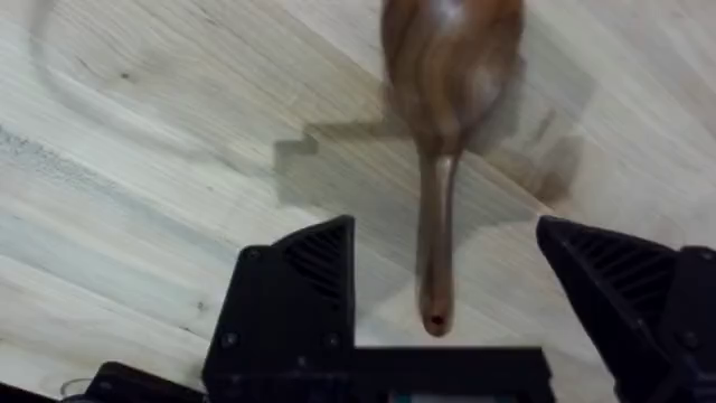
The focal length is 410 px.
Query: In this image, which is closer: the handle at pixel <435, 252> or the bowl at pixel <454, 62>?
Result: bowl
